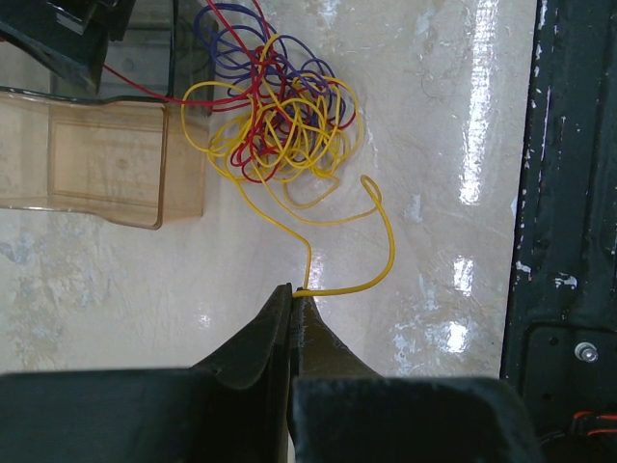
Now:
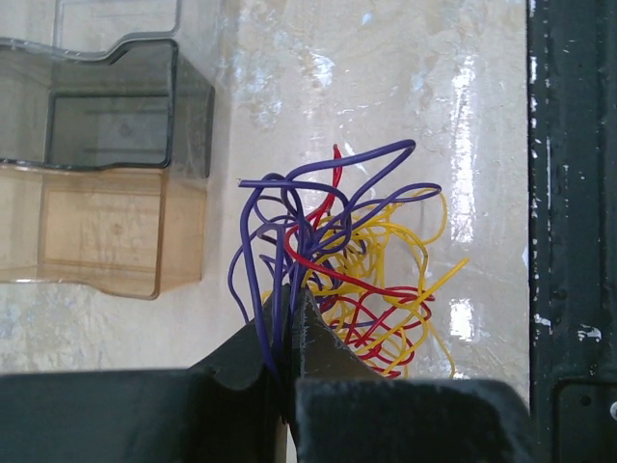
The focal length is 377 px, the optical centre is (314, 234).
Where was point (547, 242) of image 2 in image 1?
[536, 193]
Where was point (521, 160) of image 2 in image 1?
[519, 110]
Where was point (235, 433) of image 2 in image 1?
on the gripper
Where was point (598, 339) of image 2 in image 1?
[573, 286]
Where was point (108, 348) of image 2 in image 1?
[116, 276]
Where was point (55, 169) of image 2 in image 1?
[60, 100]
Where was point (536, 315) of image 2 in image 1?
[518, 262]
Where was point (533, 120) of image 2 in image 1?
[536, 68]
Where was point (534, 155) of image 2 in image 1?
[533, 105]
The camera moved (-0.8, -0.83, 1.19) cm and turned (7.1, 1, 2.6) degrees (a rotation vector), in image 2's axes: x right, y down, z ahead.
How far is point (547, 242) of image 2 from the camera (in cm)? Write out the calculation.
In image 1: (536, 193)
Lens distortion: small
With the camera's turn undone = (536, 193) rotated by (-7.1, -1, -2.6) degrees = (525, 230)
Disparity in x = 525 - 547 = -22 px
Pixels from centre = 525 - 314 = 211 px
Depth = (focal length × move right - pixels from centre × move ahead) / disparity = (377 × (-0.8) - 211 × 1.19) / (-22) = (-301.6 - 251.09) / (-22) = -552.69 / (-22) = 25.1 cm
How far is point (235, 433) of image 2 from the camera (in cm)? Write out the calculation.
In image 1: it moves with the camera, so can't triangulate
Estimated depth ≈ 5.0 cm
